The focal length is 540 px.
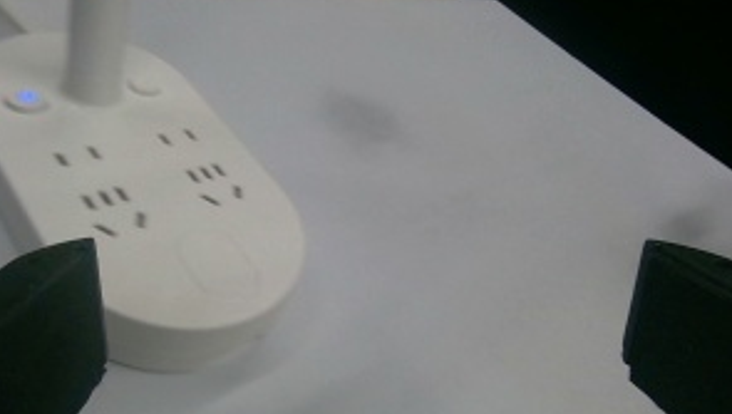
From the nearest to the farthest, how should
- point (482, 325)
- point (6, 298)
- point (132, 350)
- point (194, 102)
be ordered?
point (6, 298), point (132, 350), point (194, 102), point (482, 325)

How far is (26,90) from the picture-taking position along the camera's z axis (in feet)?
0.69

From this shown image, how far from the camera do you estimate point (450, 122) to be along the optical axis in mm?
412

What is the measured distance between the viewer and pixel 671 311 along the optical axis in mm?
81

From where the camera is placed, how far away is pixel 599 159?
0.47 meters

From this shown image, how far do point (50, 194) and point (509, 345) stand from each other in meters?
0.22

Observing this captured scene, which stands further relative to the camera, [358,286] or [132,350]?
[358,286]

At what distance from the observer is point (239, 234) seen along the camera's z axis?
0.20m

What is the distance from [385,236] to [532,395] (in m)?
0.10

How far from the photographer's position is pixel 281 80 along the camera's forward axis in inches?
14.10

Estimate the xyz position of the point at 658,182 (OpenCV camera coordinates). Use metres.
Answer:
(0.248, -0.021, 0.484)

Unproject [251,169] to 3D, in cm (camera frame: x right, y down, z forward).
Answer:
(-5.1, -1.6, 23.4)

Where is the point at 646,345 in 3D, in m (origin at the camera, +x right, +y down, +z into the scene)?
(0.042, 0.021, 0.085)

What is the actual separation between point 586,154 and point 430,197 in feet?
0.65

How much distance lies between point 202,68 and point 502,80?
28.7cm

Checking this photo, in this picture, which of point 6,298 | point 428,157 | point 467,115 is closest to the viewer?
point 6,298

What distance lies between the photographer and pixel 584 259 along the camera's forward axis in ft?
1.17

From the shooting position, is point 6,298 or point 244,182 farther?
point 244,182

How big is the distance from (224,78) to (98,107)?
12.1 centimetres

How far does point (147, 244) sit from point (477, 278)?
0.18 meters

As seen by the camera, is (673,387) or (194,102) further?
(194,102)

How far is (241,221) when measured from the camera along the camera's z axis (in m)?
0.21

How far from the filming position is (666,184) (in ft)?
1.60
